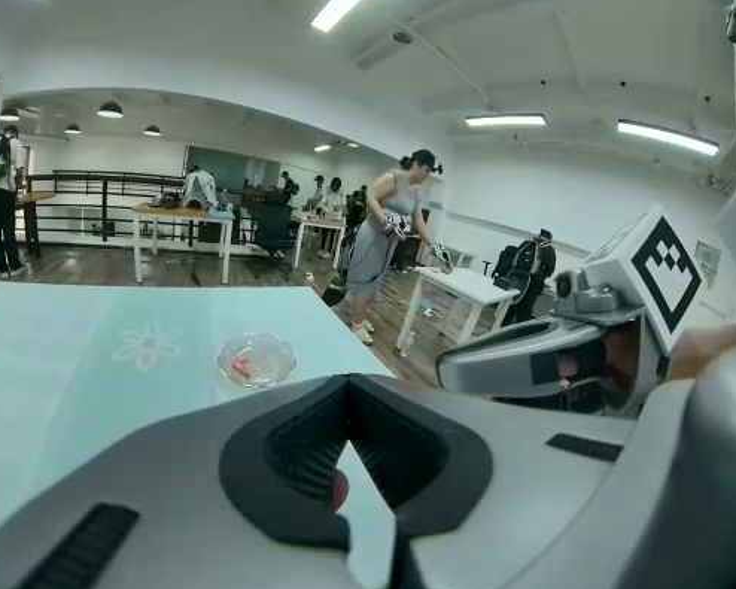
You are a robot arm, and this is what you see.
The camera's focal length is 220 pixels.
**In this picture, how far from the camera is the point at x=201, y=303 (metres)? Leave out the unit.**
0.55

**11 metres: is the point at x=408, y=258 farther than that from the camera? Write 1 for yes and 0 for no.**
0

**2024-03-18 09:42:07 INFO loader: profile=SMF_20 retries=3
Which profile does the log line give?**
SMF_20

**Measured from the camera, is the point @ x=245, y=367 farther than the point at x=468, y=322? Write 1 for yes and 0 for no.**
0

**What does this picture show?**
A gripper's view across a pale table in a bright workshop-like room where several people are standing or working at tables.

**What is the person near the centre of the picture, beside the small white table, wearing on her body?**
A long grey sleeveless dress

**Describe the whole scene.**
A gripper is held over a pale blue-green table with a clear dish on it that holds a small reddish item. Behind it is a large white room with a wooden floor, several tables and long ceiling lights. A woman in a grey dress and dark cap works at a white table, and other people stand further back.

**I'd like the distance from the camera to the point at x=367, y=111. (Unit: metres) Leave out the unit.**
2.97

